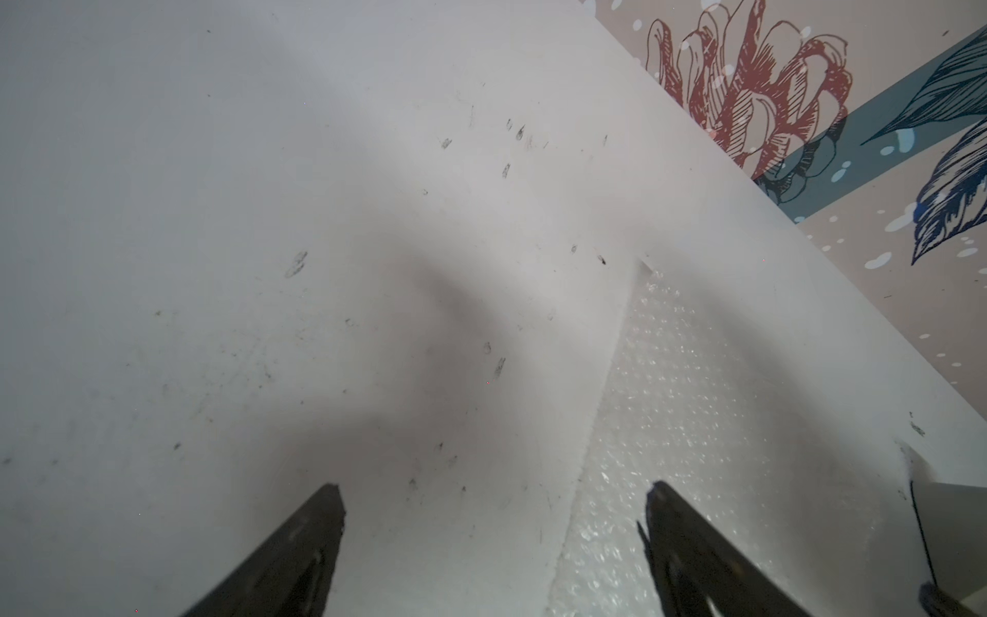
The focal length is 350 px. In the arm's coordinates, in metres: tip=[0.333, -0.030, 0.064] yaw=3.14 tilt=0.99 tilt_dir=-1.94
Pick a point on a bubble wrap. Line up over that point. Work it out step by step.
Bubble wrap: at (668, 427)
Where the gripper would land: (428, 489)
Offset right in the picture ≈ 0.147 m
Offset up in the picture ≈ 0.027 m
Picture right, in the arm's axes = (cos(yaw), sin(yaw)) = (cos(3.14), sin(3.14)) = (-1.000, 0.002)
Picture up, in the arm's axes = (-sin(yaw), cos(yaw)) = (-0.002, -1.000)
Move = offset right · picture right + offset up · picture up = 0.147 · (-1.000, 0.002) + 0.027 · (-0.002, -1.000) = (-0.147, -0.027) m
Goal = tip + move = (0.333, -0.030) + (-0.147, -0.027) = (0.186, -0.057) m
Distance to move = √((-0.147)² + (-0.027)²) = 0.149 m
Already lined up (within 0.02 m)? 0.149 ≥ 0.02, so no
